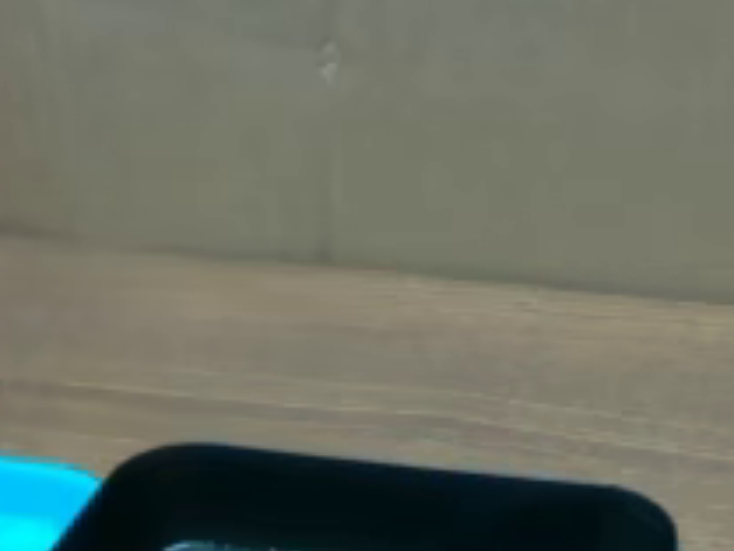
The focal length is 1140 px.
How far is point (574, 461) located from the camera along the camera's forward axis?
46.3cm

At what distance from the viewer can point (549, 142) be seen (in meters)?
0.589

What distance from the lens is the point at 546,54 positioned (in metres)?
0.570

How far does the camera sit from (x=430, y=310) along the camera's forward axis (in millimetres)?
597

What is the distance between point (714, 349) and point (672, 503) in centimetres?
14.4

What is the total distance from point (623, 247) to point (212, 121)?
0.229 meters

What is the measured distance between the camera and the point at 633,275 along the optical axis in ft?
1.992

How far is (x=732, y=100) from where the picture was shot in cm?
55.4

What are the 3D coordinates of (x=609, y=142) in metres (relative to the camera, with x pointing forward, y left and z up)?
(0.580, -0.126, 0.069)

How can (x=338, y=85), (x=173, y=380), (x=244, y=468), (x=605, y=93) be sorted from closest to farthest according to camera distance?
(x=244, y=468)
(x=173, y=380)
(x=605, y=93)
(x=338, y=85)

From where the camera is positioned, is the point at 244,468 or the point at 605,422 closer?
the point at 244,468

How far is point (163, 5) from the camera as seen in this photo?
61.2 centimetres

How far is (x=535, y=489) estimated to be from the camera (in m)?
0.375

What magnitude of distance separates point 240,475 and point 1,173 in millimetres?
347

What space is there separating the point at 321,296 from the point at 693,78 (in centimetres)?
22.4

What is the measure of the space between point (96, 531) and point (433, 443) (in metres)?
0.153

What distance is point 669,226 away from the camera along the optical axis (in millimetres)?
590

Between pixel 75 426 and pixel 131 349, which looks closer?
pixel 75 426

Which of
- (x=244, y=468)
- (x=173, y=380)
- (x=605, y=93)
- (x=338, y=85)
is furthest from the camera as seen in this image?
(x=338, y=85)

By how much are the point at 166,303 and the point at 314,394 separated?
124 mm

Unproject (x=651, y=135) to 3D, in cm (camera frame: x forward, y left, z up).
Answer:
(57.3, -14.6, 7.2)

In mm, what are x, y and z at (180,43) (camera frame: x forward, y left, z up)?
(618, 92, 119)

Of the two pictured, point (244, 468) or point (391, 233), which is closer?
point (244, 468)
